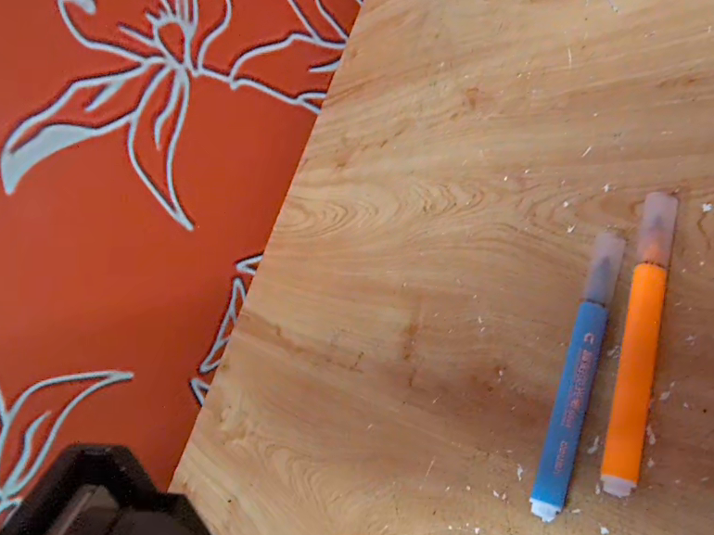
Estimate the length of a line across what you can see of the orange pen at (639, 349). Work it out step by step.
True size ≈ 13.5 cm
Opposite edges: (617, 496), (663, 193)
Size in the image = sqrt((663 - 617)^2 + (496 - 193)^2) = 306 px
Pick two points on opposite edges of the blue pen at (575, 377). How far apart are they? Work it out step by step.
True size ≈ 13.7 cm
Opposite edges: (543, 520), (610, 231)
Size in the image = sqrt((610 - 543)^2 + (520 - 231)^2) = 297 px
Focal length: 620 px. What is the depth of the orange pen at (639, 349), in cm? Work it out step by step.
Distance from the camera = focal length * true size / size in the image = 620 * 13.5 / 306 = 27.4 cm
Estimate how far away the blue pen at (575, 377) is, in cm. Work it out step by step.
Distance from the camera = focal length * true size / size in the image = 620 * 13.7 / 297 = 28.6 cm
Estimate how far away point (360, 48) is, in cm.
67.8
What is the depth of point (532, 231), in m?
0.373
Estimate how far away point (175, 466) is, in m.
0.710
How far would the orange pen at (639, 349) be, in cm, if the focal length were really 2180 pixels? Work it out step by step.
Distance from the camera = focal length * true size / size in the image = 2180 * 13.5 / 306 = 96.2 cm
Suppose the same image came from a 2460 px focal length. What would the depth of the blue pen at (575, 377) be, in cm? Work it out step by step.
Distance from the camera = focal length * true size / size in the image = 2460 * 13.7 / 297 = 113.5 cm
